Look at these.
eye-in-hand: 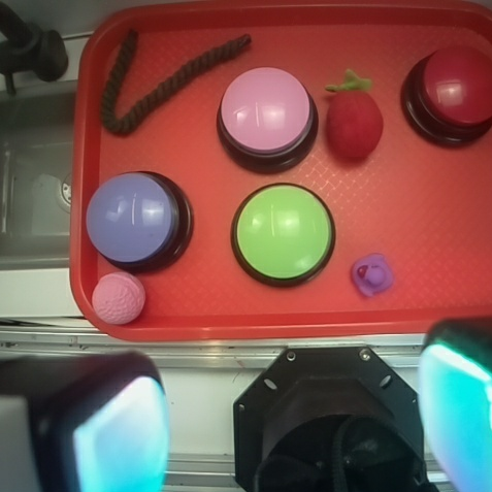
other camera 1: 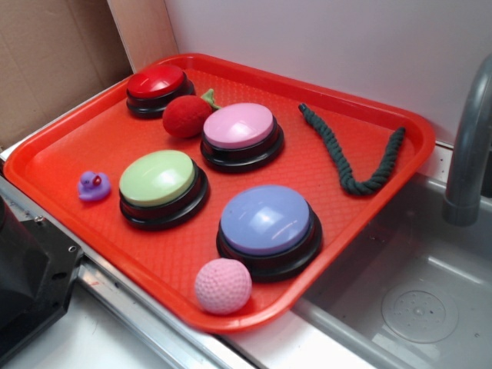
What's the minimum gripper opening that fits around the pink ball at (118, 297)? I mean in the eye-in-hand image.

It's about 3.9 cm across.

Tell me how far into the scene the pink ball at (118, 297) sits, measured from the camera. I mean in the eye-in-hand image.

Around 25.1 cm.

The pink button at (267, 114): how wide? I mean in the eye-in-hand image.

That'd be about 7.4 cm.

